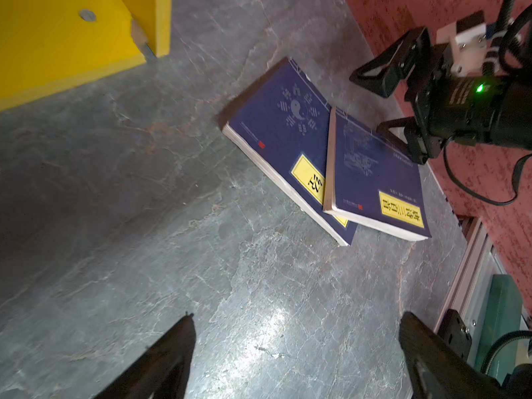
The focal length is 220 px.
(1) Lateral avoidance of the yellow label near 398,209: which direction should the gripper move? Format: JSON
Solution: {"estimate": "left"}
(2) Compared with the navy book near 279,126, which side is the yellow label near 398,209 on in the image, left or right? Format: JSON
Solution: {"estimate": "right"}
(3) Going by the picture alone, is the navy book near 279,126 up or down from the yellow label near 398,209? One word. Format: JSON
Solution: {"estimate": "up"}
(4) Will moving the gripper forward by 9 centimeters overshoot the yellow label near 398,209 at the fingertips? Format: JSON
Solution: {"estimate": false}
